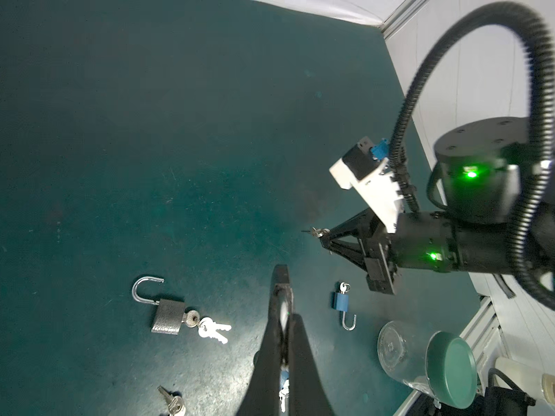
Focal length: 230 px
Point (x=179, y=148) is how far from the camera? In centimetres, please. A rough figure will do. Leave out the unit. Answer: 31
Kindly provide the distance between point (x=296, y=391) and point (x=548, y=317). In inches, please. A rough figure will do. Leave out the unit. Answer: 30
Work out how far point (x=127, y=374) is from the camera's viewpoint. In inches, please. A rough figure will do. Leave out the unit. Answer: 10
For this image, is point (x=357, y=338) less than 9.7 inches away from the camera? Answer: No
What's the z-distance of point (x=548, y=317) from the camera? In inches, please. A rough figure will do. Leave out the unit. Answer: 20
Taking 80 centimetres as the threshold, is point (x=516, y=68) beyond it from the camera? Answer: No
